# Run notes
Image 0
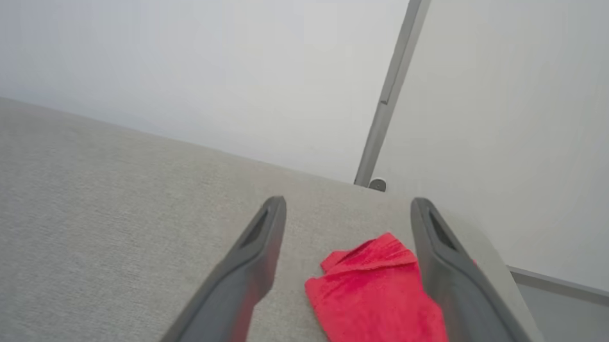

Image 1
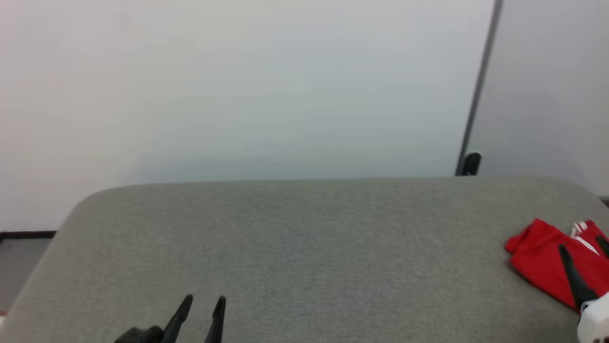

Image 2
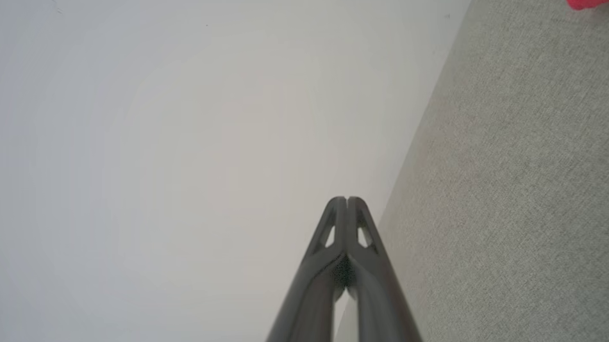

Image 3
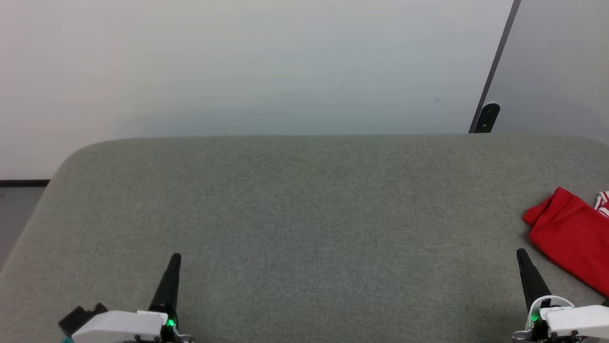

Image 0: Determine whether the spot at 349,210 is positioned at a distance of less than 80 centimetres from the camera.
Yes
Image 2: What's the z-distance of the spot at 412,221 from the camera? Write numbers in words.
Thirty-six centimetres
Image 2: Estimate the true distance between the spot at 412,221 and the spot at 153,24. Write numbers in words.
Fifty centimetres
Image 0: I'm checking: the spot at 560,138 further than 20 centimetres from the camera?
Yes
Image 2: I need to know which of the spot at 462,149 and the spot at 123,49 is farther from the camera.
The spot at 123,49
